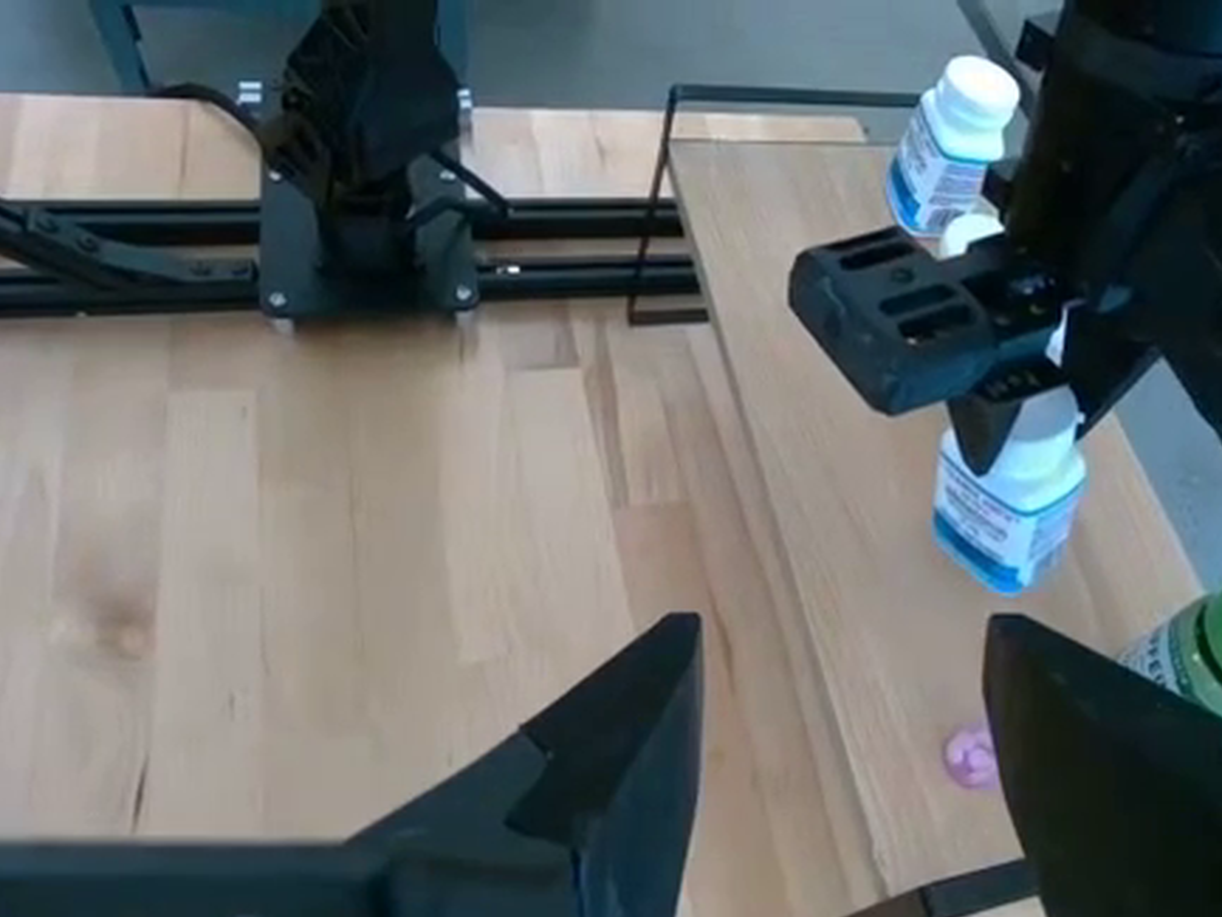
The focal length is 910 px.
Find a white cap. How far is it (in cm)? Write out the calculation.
Position in the image: (980, 94)
Endpoints: (941, 77), (1012, 112)
Size in the image = √((1012 − 941)² + (112 − 77)²) = 79 px
Physical size ≈ 4.1 cm
Distance from the camera = focal length × physical size ÷ size in the image = 910 × 4.1 ÷ 79 = 47.2 cm
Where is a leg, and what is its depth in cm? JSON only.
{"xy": [966, 893], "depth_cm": 29.2}
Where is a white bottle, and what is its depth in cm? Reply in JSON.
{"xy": [955, 142], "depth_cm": 47.0}
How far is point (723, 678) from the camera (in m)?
0.505
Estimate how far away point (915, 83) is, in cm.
217.5
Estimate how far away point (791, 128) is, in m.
0.557
